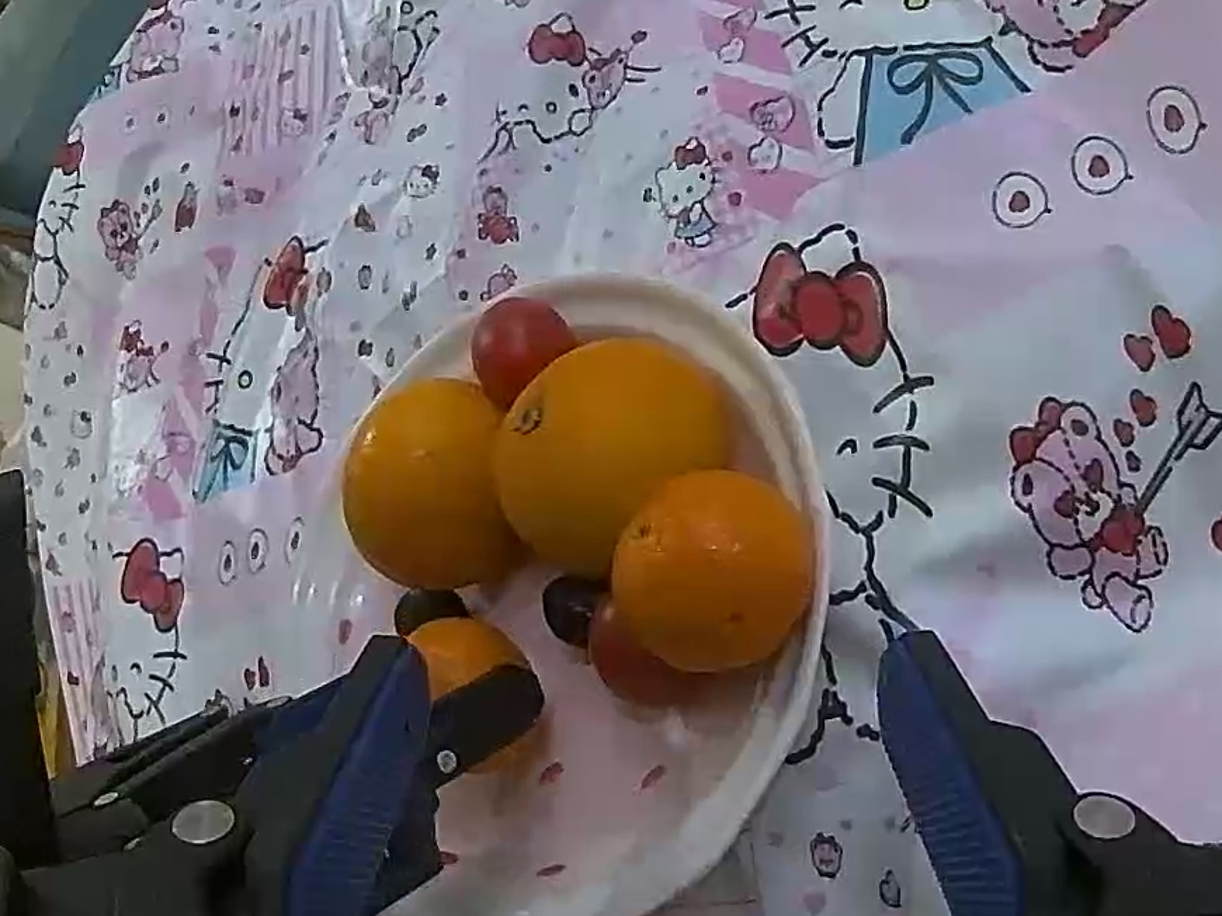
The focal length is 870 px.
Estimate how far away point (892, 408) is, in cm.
19.7
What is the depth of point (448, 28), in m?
0.369
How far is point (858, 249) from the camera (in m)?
0.215
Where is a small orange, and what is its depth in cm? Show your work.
Location: (714, 562)
Endpoints: (643, 644), (787, 500)
Apparent span = sqrt((787 - 643)^2 + (644 - 500)^2) = 204 px
Physical span: about 4.2 cm
Distance from the camera = focal length * physical span / apparent span = 870 * 4.2 / 204 = 17.9 cm
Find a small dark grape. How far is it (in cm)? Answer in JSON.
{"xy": [565, 600], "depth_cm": 22.9}
